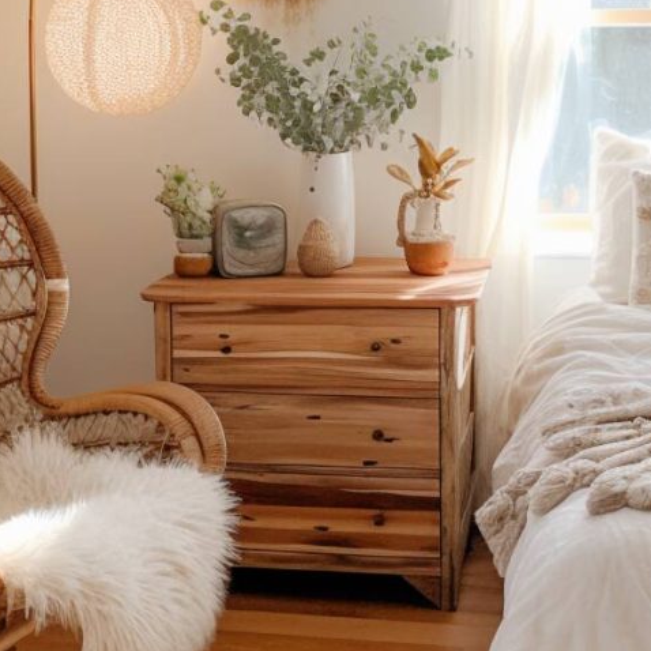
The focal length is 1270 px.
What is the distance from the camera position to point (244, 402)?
3.00m

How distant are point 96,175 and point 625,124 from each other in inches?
56.7

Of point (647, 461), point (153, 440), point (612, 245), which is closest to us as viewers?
point (647, 461)

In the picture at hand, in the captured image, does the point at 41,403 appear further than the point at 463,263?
No

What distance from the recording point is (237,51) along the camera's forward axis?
10.1 feet

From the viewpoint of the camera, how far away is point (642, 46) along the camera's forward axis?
3.32m

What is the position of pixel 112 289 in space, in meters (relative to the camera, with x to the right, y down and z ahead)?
(-0.58, -0.10, 3.55)

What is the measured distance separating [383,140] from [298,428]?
826 millimetres

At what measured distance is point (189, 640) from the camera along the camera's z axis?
217 centimetres

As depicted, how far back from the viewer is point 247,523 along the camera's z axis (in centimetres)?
303

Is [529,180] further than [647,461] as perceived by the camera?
Yes

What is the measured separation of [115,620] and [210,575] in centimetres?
24

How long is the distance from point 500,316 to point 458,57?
0.67m

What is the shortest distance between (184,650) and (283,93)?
1.43 m

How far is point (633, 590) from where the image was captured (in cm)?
159

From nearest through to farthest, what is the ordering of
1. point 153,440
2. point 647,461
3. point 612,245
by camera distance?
point 647,461
point 153,440
point 612,245

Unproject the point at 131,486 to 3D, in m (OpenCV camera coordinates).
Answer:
(-0.35, 0.29, 2.34)

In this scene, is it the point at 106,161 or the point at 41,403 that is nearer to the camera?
the point at 41,403

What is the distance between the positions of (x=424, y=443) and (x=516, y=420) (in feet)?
0.84

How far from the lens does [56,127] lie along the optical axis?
3.51m

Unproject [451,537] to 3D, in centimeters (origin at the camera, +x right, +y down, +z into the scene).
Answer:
(29, 48, 294)

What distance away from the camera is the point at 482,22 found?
10.4ft

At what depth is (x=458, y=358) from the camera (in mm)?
2939
